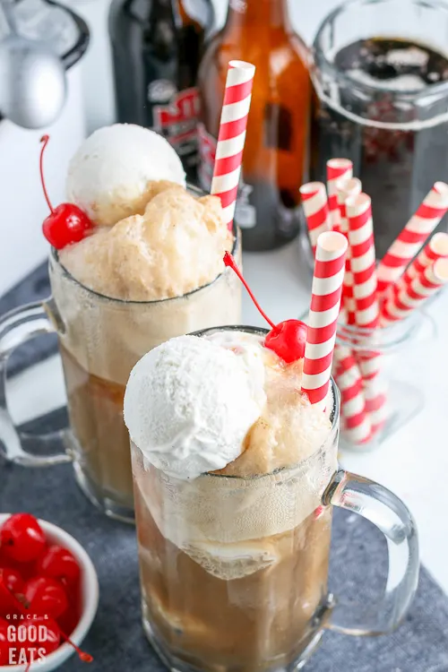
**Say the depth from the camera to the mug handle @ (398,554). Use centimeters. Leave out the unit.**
74.3

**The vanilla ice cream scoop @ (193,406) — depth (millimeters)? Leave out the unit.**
671

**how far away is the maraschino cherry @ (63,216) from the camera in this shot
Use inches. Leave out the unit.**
30.4

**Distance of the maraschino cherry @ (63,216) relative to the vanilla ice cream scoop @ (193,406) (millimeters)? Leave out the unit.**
147

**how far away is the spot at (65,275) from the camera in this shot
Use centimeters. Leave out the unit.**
77.5

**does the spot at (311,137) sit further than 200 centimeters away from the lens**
nope

